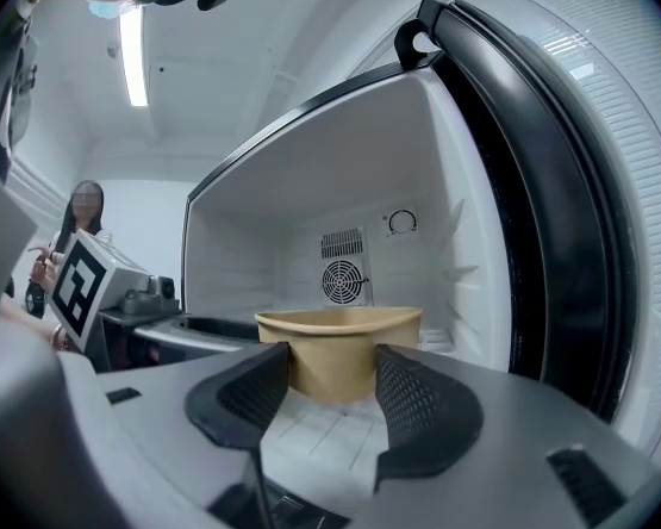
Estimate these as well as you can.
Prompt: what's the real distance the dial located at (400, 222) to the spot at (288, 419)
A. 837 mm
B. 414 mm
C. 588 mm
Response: B. 414 mm

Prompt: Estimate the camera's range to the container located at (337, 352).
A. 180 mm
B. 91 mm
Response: B. 91 mm

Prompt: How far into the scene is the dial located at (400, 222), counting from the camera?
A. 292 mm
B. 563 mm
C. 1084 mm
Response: A. 292 mm

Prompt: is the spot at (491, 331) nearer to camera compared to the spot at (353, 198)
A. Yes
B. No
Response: A. Yes

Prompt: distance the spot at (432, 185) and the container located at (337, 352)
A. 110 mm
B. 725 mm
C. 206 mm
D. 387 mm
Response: C. 206 mm

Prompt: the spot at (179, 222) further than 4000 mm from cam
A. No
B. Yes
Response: A. No

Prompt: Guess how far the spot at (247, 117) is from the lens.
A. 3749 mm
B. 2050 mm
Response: B. 2050 mm

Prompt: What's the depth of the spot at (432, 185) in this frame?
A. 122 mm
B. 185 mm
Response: B. 185 mm

